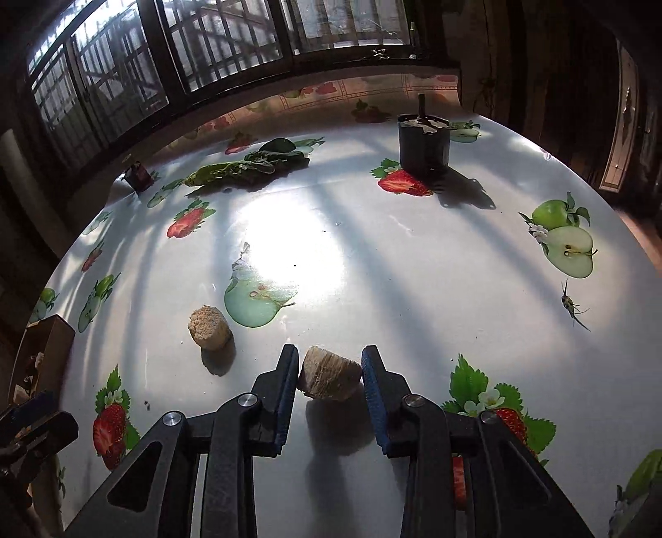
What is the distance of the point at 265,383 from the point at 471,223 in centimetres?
19.7

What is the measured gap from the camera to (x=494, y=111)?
2.686 ft

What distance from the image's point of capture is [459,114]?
350 millimetres

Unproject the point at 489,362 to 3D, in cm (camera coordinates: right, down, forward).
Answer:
(9.1, 4.3, 11.7)

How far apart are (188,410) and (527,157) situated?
0.414 m

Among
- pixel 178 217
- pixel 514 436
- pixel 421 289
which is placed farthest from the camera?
pixel 178 217

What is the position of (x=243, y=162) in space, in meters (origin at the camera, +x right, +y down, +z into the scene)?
(-0.109, -0.161, 0.292)

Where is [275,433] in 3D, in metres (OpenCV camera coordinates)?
(-0.016, 0.045, 0.067)

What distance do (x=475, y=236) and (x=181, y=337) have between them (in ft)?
0.794

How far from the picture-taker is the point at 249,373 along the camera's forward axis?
142 mm

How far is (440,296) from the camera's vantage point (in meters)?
0.150

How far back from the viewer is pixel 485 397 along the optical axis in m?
0.106

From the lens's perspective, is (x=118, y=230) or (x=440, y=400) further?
(x=118, y=230)

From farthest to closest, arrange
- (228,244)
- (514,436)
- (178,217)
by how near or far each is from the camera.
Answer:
(178,217)
(228,244)
(514,436)

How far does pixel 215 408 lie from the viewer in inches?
5.12

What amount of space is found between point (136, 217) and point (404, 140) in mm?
448

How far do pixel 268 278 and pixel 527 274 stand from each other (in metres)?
0.197

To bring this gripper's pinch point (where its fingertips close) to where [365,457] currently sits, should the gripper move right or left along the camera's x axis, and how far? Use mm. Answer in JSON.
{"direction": "right", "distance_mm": 18}

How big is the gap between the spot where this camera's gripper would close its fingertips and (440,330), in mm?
66

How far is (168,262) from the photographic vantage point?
23.0cm

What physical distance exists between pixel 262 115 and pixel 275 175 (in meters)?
0.265

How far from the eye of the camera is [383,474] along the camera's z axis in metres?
0.095

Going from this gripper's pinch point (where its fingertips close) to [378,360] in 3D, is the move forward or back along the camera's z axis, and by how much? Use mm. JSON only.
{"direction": "back", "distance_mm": 25}

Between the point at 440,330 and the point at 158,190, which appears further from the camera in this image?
the point at 158,190

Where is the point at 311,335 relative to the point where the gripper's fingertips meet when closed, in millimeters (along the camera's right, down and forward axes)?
(-10, -6, 23)

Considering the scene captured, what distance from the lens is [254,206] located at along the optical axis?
0.849ft

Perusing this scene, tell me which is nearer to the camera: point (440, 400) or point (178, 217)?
point (440, 400)
